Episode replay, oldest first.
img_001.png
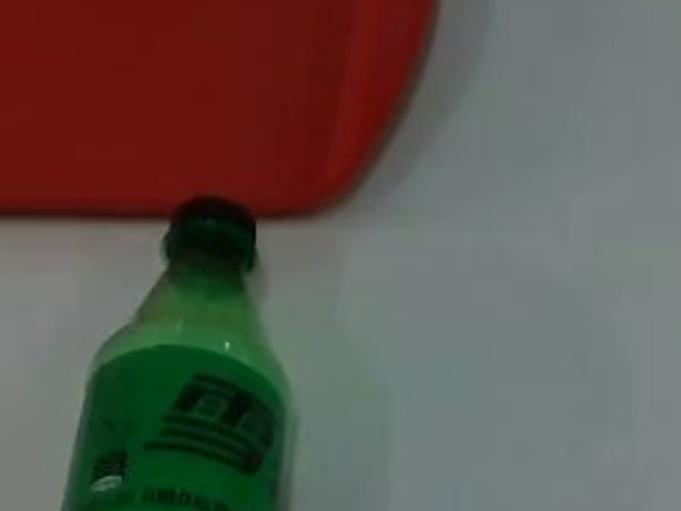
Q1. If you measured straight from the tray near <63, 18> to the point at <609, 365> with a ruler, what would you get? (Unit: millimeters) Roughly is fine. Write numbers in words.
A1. two hundred ninety-eight millimetres

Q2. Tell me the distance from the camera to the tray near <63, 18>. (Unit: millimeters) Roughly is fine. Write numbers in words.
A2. six hundred seventy-seven millimetres

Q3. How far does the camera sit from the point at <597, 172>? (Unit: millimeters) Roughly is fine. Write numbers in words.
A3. five hundred eighty-four millimetres

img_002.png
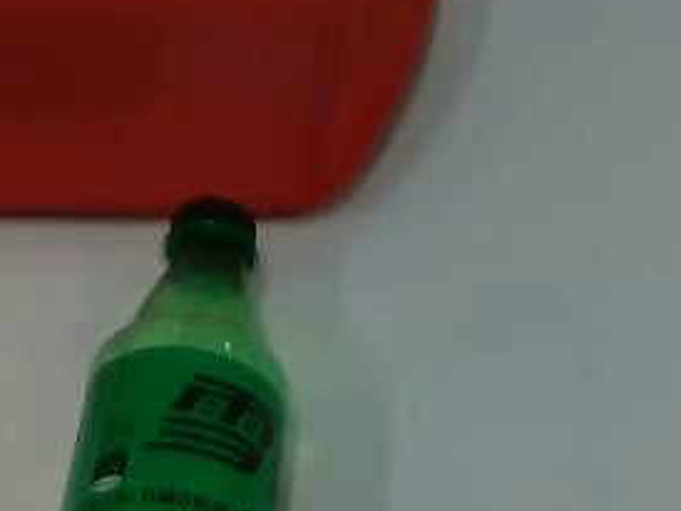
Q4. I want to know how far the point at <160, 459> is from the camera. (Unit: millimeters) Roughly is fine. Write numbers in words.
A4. four hundred twenty-nine millimetres

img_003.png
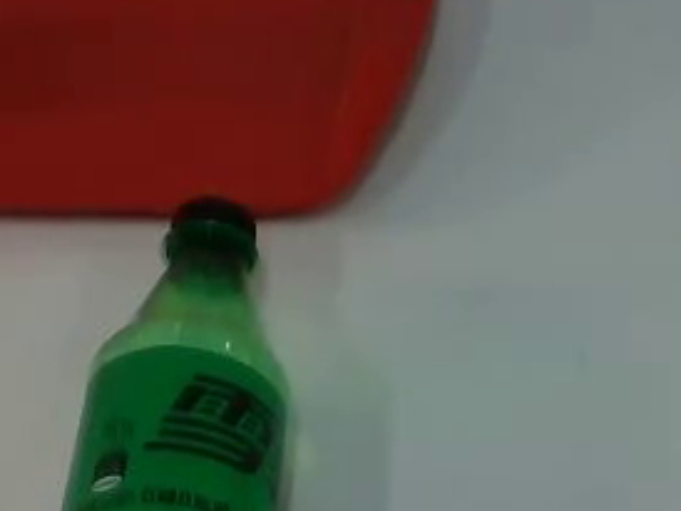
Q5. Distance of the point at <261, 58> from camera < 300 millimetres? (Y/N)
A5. N

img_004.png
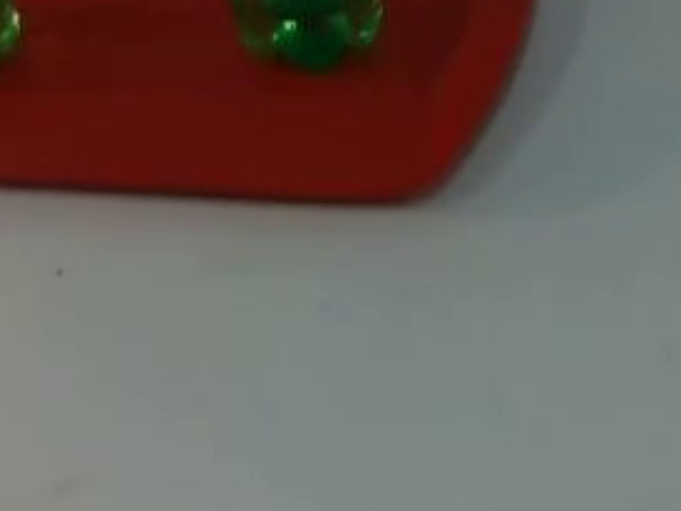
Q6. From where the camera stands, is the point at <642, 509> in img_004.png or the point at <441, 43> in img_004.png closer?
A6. the point at <642, 509> in img_004.png

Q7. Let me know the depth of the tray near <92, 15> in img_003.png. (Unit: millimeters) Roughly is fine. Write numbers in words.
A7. six hundred seventy-seven millimetres

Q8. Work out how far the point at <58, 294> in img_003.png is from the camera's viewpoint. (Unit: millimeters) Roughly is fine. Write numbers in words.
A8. five hundred sixty-six millimetres

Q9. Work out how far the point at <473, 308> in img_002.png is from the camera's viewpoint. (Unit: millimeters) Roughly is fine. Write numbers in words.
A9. five hundred thirty-nine millimetres

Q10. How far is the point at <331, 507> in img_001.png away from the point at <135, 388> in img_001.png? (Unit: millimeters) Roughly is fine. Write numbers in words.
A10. seventy-seven millimetres

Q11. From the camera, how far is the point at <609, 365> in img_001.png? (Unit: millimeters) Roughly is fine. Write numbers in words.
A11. five hundred thirteen millimetres

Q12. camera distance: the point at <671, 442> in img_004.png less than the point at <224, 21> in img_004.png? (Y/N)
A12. Y

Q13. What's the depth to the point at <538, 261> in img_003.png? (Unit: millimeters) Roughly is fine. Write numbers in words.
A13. five hundred fifty-three millimetres

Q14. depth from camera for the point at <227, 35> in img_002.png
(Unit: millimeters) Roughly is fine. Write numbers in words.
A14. six hundred sixty millimetres

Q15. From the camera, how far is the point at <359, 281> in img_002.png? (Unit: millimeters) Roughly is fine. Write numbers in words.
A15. five hundred fifty-five millimetres

